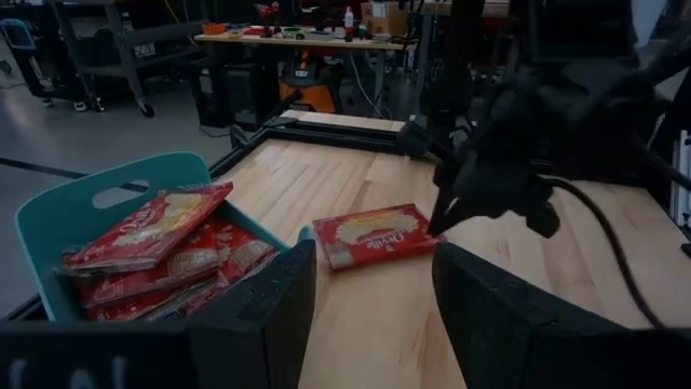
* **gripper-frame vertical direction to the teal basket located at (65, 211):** down
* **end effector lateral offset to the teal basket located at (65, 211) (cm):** left: 29.4
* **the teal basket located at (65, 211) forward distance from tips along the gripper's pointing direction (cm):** 22.3
